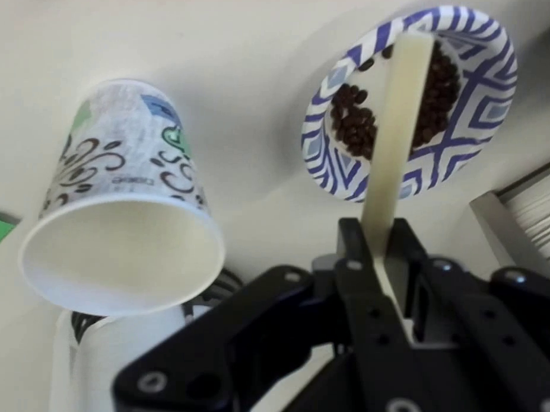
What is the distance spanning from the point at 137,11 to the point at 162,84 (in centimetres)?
4.4

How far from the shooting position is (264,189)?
1.160ft

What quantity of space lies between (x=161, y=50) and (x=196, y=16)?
2.8 centimetres

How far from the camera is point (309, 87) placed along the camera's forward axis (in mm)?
292

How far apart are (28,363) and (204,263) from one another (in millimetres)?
347

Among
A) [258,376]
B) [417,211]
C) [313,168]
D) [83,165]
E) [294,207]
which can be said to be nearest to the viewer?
[258,376]

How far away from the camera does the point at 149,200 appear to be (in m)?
0.179

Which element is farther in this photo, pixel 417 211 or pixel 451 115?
pixel 417 211

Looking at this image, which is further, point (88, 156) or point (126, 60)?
point (126, 60)

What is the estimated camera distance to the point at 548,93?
34.6 cm

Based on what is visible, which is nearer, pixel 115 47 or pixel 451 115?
pixel 115 47

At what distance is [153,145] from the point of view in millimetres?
213

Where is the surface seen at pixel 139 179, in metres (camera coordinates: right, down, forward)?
(-0.057, -0.011, 0.188)

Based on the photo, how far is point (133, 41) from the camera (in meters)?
0.246

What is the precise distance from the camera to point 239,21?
249 mm

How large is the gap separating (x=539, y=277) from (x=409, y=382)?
0.068 m

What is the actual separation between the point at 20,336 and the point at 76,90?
28.1 cm

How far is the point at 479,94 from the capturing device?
30.1 centimetres

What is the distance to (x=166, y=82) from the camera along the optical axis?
0.877ft

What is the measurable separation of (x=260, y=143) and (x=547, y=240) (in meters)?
0.273

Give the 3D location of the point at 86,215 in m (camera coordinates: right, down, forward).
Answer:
(-0.091, 0.005, 0.216)

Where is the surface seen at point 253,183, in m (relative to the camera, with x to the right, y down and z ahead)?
(-0.017, -0.018, 0.345)

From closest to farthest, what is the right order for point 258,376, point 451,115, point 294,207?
point 258,376, point 451,115, point 294,207
